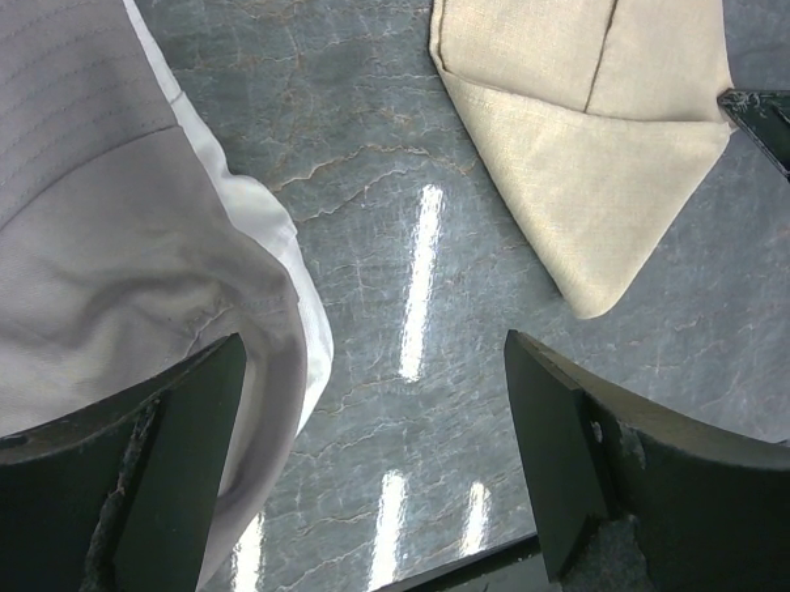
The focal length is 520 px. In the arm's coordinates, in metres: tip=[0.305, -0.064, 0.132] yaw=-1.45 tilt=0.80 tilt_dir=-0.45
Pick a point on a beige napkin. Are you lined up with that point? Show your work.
Beige napkin: at (585, 72)
Where the gripper would land if lowered straight down: (297, 296)
Gap right in the image ≈ 0.222 m
Gap up in the image ≈ 0.108 m
Image right, in the arm's axes = (cos(yaw), sin(yaw)) = (cos(-1.45), sin(-1.45)) = (0.121, -0.993)
Image up, in the arm's axes = (-sin(yaw), cos(yaw)) = (0.993, 0.121)
Move = gap right · image right + gap up · image up = 0.222 · (0.121, -0.993) + 0.108 · (0.993, 0.121) = (0.134, -0.207) m
New position = tip + move = (0.305, -0.064) + (0.134, -0.207) = (0.439, -0.271) m
Length of the move = √(0.134² + (-0.207)²) = 0.247 m
Lined up (within 0.02 m)? 0.247 ≥ 0.02, so no
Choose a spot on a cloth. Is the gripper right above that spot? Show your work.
Cloth: at (102, 262)
Where the gripper would land if lowered straight down: (297, 296)
Gap right in the image ≈ -0.067 m
Gap up in the image ≈ 0.016 m
Image right, in the arm's axes = (cos(yaw), sin(yaw)) = (cos(-1.45), sin(-1.45)) = (0.121, -0.993)
Image up, in the arm's axes = (-sin(yaw), cos(yaw)) = (0.993, 0.121)
Move = gap right · image right + gap up · image up = -0.067 · (0.121, -0.993) + 0.016 · (0.993, 0.121) = (0.008, 0.068) m
New position = tip + move = (0.305, -0.064) + (0.008, 0.068) = (0.313, 0.004) m
Length of the move = √(0.008² + 0.068²) = 0.068 m
Lined up (within 0.02 m)? 0.068 ≥ 0.02, so no
